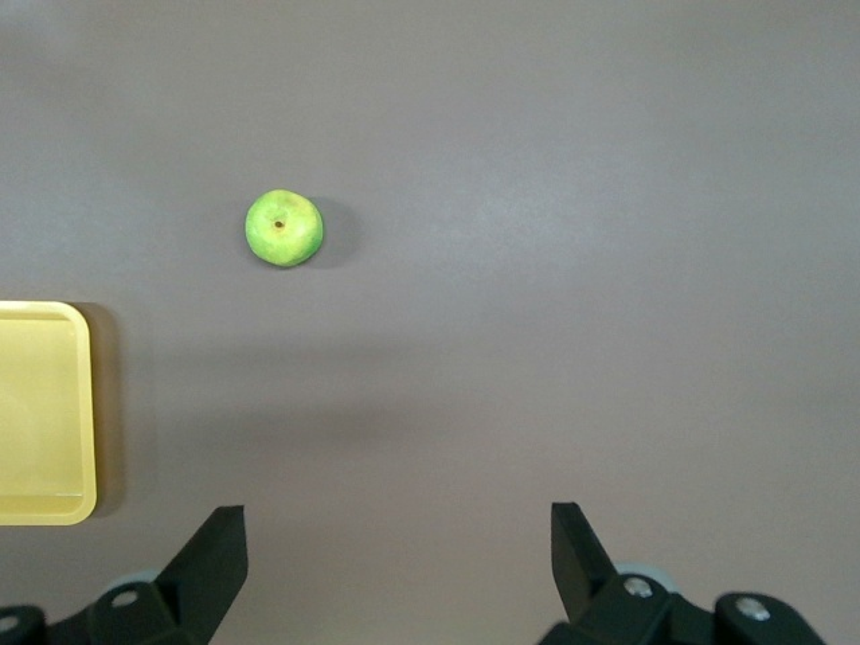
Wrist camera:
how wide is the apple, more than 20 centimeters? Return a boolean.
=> false
